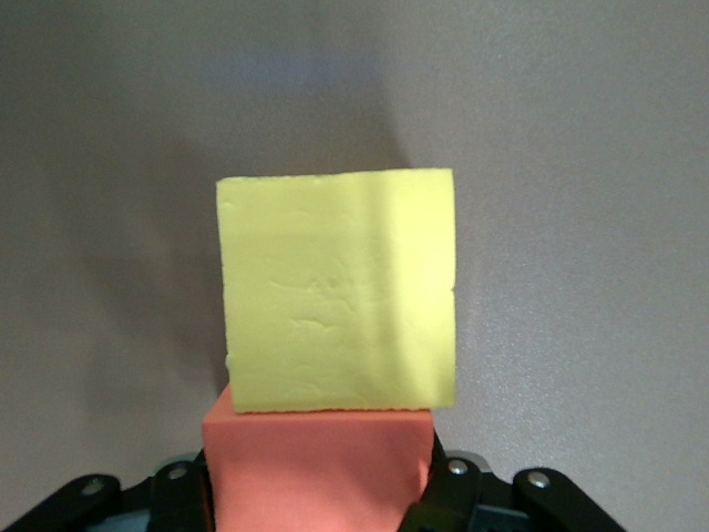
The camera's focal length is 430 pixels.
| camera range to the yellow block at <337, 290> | 11 cm. |
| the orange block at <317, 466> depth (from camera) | 11 cm. |
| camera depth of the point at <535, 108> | 15 cm. |
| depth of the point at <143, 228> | 17 cm. |
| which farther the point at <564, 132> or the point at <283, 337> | The point at <564, 132>. |
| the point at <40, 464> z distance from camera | 19 cm. |
